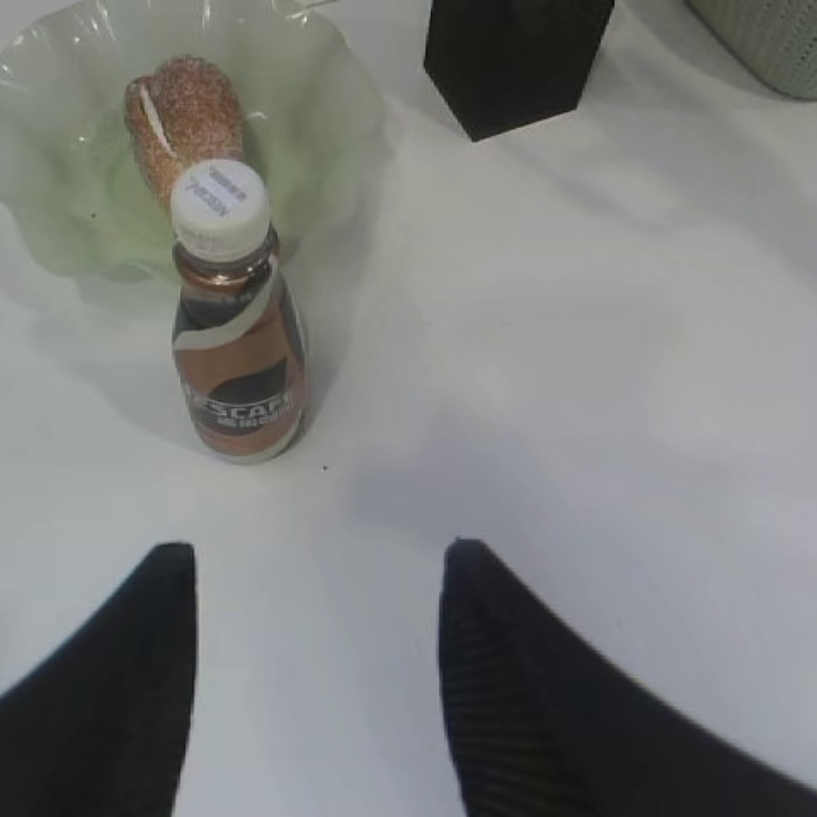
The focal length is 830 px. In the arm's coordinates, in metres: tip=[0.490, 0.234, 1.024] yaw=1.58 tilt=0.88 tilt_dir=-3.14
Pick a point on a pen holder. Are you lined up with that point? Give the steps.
Pen holder: at (508, 63)
Spot straight below the gripper: (301, 763)
Gap right in the picture ≈ 0.107 m
Gap up in the picture ≈ 0.340 m
Picture right, in the arm's axes = (cos(yaw), sin(yaw)) = (cos(1.58), sin(1.58)) = (-0.009, 1.000)
Picture up, in the arm's axes = (-sin(yaw), cos(yaw)) = (-1.000, -0.009)
Move = gap right × picture right + gap up × picture up = 0.107 × (-0.009, 1.000) + 0.340 × (-1.000, -0.009) = (-0.341, 0.104) m
New position = tip + move = (0.490, 0.234) + (-0.341, 0.104) = (0.149, 0.338) m
Length of the move = √((-0.341)² + 0.104²) = 0.357 m
Lined up (within 0.02 m)? 0.357 ≥ 0.02, so no
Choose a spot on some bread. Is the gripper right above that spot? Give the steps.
Bread: at (182, 111)
Spot straight below the gripper: (301, 763)
Gap right in the picture ≈ -0.063 m
Gap up in the picture ≈ 0.294 m
Picture right, in the arm's axes = (cos(yaw), sin(yaw)) = (cos(1.58), sin(1.58)) = (-0.009, 1.000)
Picture up, in the arm's axes = (-sin(yaw), cos(yaw)) = (-1.000, -0.009)
Move = gap right × picture right + gap up × picture up = -0.063 × (-0.009, 1.000) + 0.294 × (-1.000, -0.009) = (-0.293, -0.066) m
New position = tip + move = (0.490, 0.234) + (-0.293, -0.066) = (0.197, 0.168) m
Length of the move = √((-0.293)² + (-0.066)²) = 0.300 m
Lined up (within 0.02 m)? 0.300 ≥ 0.02, so no
